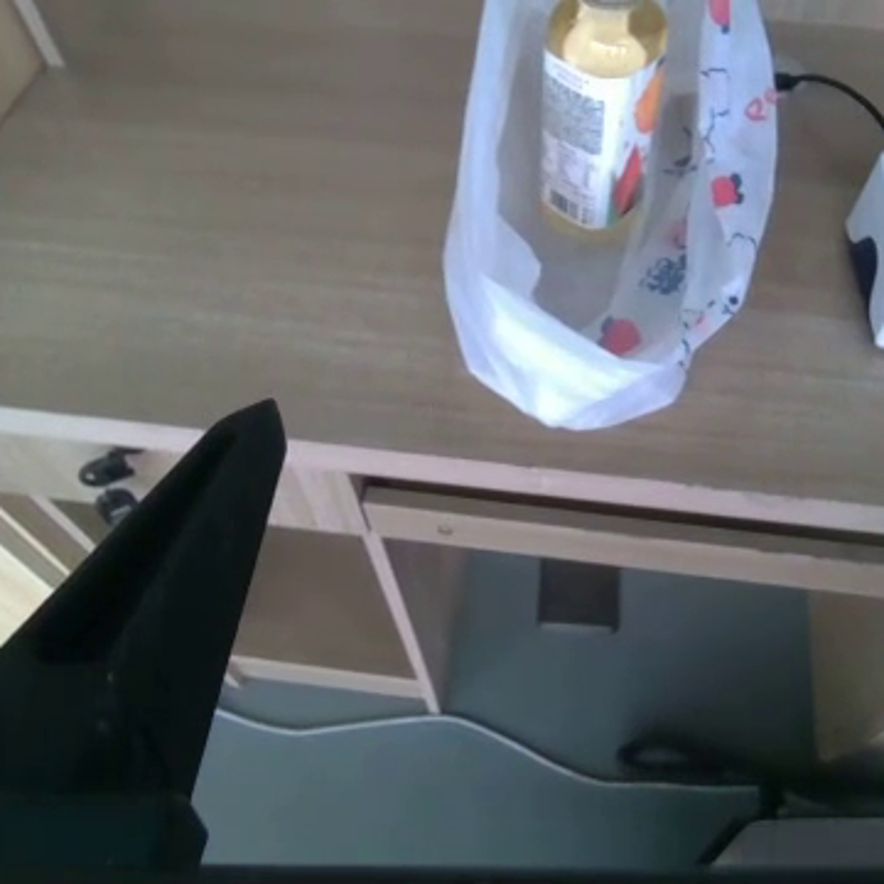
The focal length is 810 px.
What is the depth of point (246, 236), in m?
0.55
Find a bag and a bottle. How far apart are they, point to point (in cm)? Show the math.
Bag: at (568, 359), depth ≈ 39.4 cm
Bottle: at (605, 47), depth ≈ 43.9 cm
Difference in the image plane ≈ 17.8 cm
Depth difference = 43.9 - 39.4 = 4.5 cm
Total distance = √(difference in the image plane² + depth difference²) = √(17.8² + 4.5²) = 18.4 cm
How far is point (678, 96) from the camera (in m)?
0.60
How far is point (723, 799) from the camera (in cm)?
103.7
